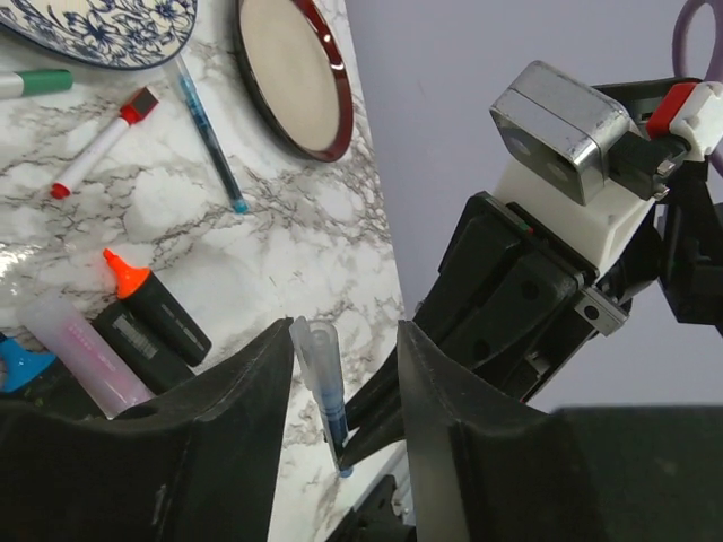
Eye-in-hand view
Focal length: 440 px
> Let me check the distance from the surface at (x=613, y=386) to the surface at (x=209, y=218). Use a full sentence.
The actual distance between the surface at (x=613, y=386) and the surface at (x=209, y=218) is close to 581 mm.
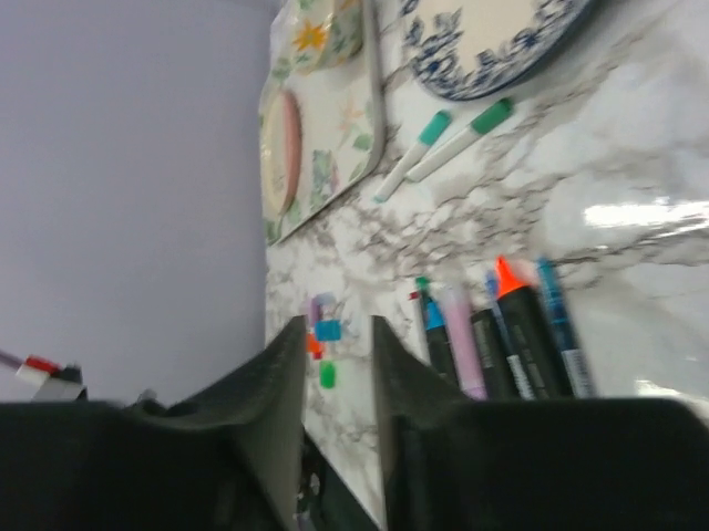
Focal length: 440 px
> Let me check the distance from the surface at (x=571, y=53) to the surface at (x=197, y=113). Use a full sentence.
The actual distance between the surface at (x=571, y=53) and the surface at (x=197, y=113) is close to 745 mm.
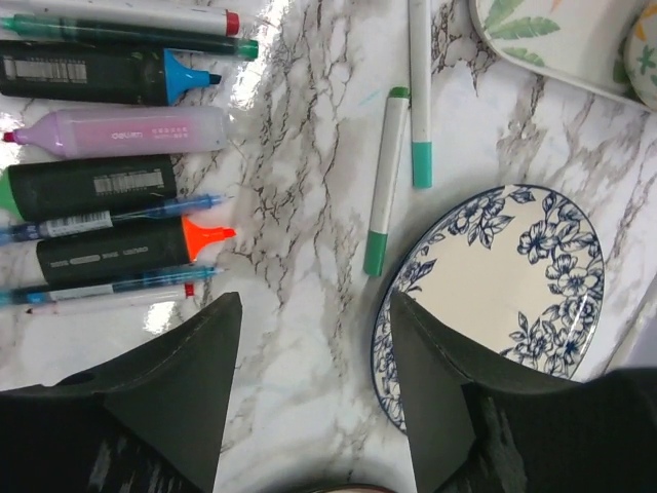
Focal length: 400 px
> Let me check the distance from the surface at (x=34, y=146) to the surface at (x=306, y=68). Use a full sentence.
The actual distance between the surface at (x=34, y=146) and the surface at (x=306, y=68) is close to 149 mm.
